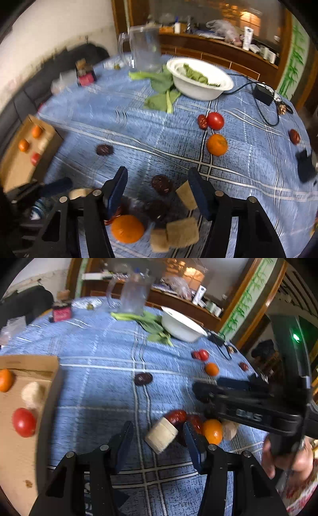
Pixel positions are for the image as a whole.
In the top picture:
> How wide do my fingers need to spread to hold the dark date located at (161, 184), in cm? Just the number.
2.8
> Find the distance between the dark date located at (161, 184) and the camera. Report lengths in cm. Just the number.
13.6
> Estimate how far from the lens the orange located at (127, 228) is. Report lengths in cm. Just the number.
9.4
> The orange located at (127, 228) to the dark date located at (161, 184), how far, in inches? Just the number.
2.6
